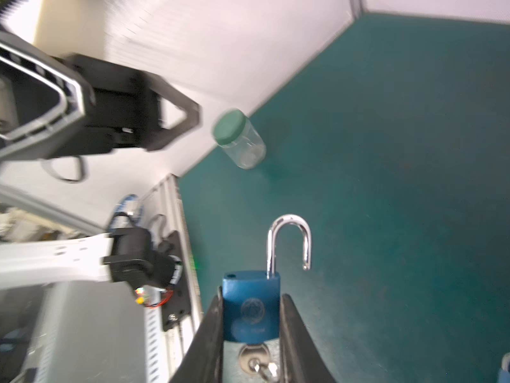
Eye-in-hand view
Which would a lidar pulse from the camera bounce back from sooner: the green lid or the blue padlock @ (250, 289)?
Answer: the blue padlock
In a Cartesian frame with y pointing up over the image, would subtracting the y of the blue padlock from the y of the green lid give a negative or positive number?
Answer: positive
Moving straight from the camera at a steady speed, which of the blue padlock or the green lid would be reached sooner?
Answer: the blue padlock
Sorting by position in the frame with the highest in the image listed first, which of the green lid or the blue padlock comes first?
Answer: the green lid
